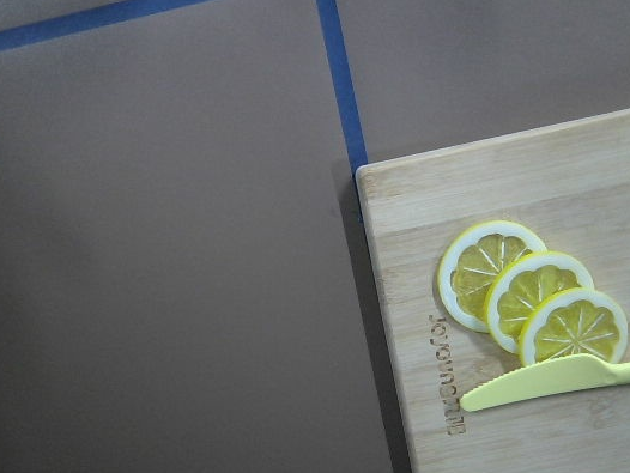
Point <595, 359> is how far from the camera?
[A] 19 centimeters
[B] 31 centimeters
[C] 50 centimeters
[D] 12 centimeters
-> B
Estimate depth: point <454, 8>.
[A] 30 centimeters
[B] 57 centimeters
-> A
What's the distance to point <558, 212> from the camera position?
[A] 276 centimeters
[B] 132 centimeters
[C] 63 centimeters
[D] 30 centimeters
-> D
